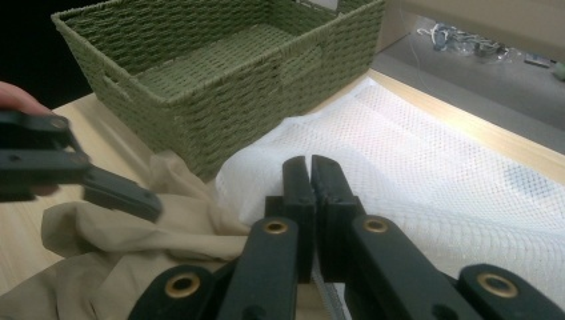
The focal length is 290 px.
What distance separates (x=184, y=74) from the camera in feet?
1.55

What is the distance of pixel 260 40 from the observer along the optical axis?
1.797 ft

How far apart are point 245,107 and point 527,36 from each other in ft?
4.49

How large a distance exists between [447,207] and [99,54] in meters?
0.41

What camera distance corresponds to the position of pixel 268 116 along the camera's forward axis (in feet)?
1.17

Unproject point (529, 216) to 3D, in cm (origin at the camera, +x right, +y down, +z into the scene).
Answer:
(26.9, 6.1, 31.1)

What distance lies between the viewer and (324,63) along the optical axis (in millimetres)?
388

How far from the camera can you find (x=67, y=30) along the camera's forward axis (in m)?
0.34

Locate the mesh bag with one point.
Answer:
(433, 174)

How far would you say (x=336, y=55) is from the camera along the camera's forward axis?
1.313 feet

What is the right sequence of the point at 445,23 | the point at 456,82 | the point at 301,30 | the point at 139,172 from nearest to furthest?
the point at 139,172 → the point at 301,30 → the point at 445,23 → the point at 456,82

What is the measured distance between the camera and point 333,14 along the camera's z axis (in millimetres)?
499

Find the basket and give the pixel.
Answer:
[220, 66]

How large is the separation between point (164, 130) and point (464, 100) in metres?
1.59

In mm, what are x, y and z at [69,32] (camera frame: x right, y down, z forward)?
(-246, -148, 334)

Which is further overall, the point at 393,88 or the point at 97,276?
the point at 393,88

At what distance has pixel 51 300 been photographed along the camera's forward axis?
0.24m

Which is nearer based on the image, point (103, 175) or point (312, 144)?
point (103, 175)

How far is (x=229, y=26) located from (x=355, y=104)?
0.29 m
